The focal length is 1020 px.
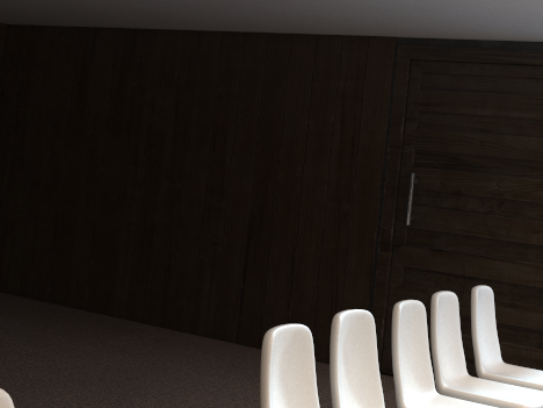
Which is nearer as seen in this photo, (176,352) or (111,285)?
(176,352)

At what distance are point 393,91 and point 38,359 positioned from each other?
3156mm

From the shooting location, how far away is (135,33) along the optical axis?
8.59 m

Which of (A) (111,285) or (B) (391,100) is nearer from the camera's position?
(B) (391,100)

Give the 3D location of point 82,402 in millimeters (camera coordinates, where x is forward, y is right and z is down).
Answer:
(5769, -1061, 1107)

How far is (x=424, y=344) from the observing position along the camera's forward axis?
4.82 meters

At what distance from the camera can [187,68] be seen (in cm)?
835

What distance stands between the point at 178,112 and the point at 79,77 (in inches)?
43.6

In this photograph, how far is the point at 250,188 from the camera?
806 centimetres

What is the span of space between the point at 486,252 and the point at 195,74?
9.02ft

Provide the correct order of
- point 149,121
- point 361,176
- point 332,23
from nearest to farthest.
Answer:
point 332,23 → point 361,176 → point 149,121

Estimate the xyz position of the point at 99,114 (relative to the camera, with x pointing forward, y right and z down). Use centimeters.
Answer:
(876, -150, -78)

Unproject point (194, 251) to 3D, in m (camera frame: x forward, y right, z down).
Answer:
(8.30, -0.63, 0.38)

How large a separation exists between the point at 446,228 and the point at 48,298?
12.0ft

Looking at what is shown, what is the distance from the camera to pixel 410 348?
4.75 m

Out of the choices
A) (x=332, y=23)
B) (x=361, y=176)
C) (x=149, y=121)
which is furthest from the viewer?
(x=149, y=121)

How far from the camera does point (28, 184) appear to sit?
9126 millimetres

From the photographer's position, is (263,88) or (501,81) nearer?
(501,81)

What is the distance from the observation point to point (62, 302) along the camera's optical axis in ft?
29.3

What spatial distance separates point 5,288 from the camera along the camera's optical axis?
9225 mm

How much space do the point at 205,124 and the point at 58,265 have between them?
1919 millimetres

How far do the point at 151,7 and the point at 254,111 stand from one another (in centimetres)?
130

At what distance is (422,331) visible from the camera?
15.8ft
